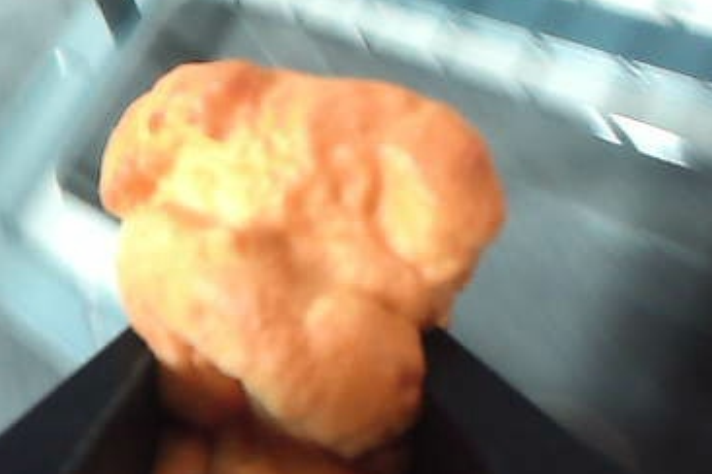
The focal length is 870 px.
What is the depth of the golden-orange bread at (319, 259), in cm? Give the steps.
True size: about 4.2 cm
Edge pixels: (115, 213), (458, 290)
Size in the image = sqrt((458 - 115)^2 + (290 - 213)^2) = 352 px
Depth = focal length * true size / size in the image = 870 * 4.2 / 352 = 10.4 cm
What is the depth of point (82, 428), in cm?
8.8
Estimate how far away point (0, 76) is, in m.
0.41
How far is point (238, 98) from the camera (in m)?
0.11
